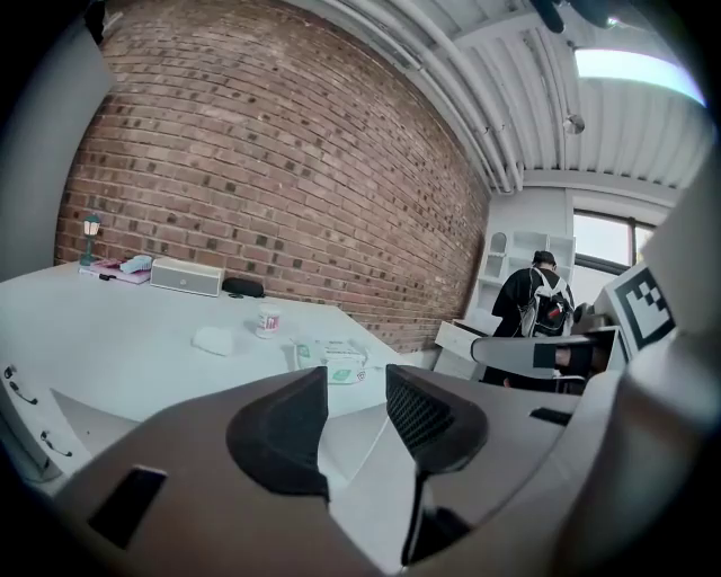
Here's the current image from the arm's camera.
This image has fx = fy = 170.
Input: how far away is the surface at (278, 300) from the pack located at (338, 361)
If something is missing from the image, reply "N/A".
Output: 50.9 cm
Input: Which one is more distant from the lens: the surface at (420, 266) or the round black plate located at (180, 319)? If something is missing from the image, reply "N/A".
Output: N/A
